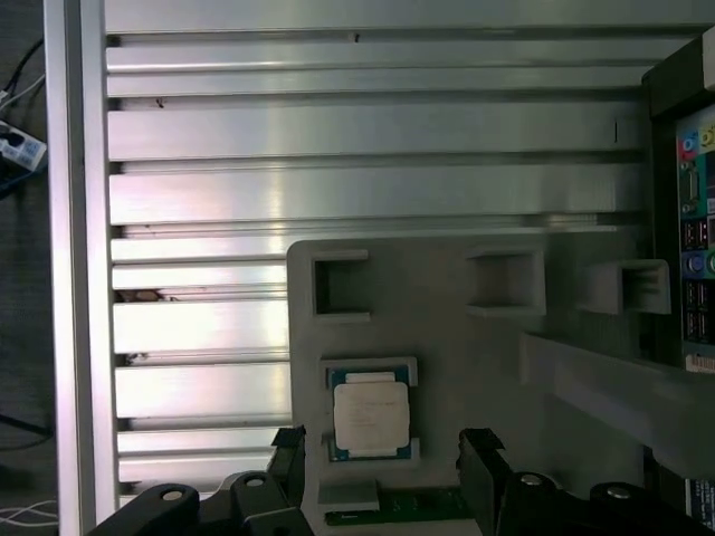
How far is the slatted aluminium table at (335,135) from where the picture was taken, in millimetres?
276
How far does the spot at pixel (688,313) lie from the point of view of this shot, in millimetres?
257
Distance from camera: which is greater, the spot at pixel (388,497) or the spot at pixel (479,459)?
spot at pixel (388,497)
